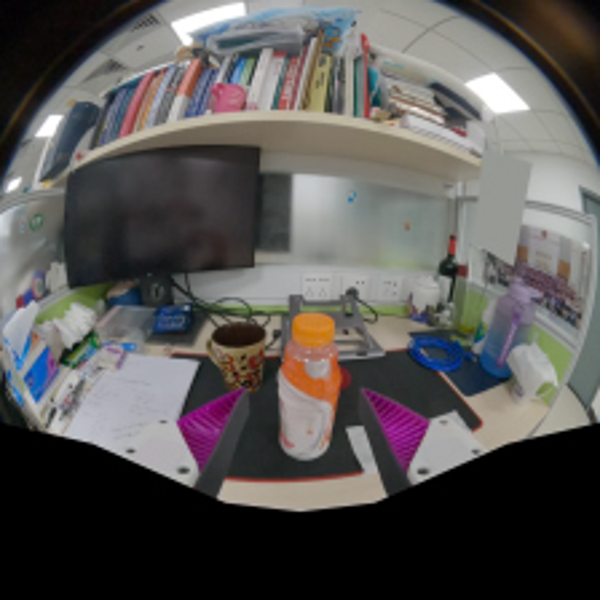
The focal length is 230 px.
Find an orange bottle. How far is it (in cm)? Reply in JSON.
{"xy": [309, 376], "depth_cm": 19.6}
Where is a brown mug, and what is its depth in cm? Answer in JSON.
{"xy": [239, 349], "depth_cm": 32.4}
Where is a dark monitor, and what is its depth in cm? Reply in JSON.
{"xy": [164, 210], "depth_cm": 45.6}
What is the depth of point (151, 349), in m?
0.466
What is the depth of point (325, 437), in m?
0.233
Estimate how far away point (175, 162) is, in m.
0.419
